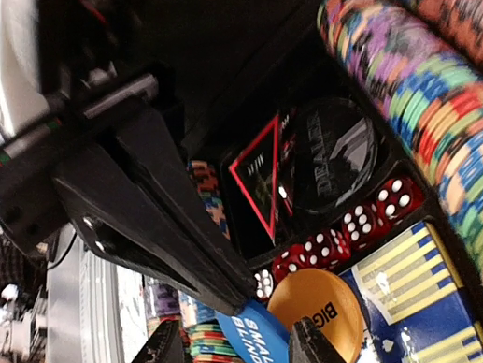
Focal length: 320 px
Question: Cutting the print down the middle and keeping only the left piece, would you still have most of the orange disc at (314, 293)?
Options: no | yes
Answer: no

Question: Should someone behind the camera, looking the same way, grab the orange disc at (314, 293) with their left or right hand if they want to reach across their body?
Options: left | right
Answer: left

